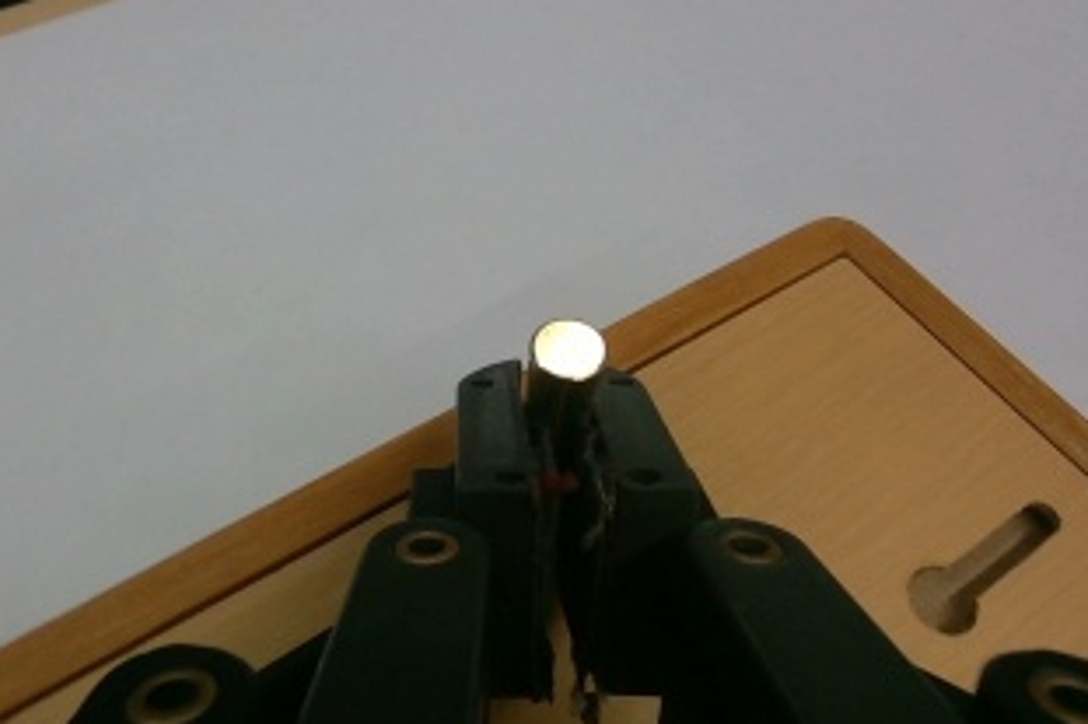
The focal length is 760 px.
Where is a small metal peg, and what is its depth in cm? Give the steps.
Position in the image: (564, 368)
Edge pixels: (553, 444), (573, 323)
Size in pixels = sqrt((573 - 553)**2 + (444 - 323)**2) = 123 px
Actual size ~ 1.4 cm
Distance = focal length * actual size / size in pixels = 760 * 1.4 / 123 = 8.7 cm
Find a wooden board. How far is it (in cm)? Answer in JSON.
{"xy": [851, 417], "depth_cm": 15.1}
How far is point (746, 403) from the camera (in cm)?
15.3
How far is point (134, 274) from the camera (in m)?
0.18
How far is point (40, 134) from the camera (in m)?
0.21
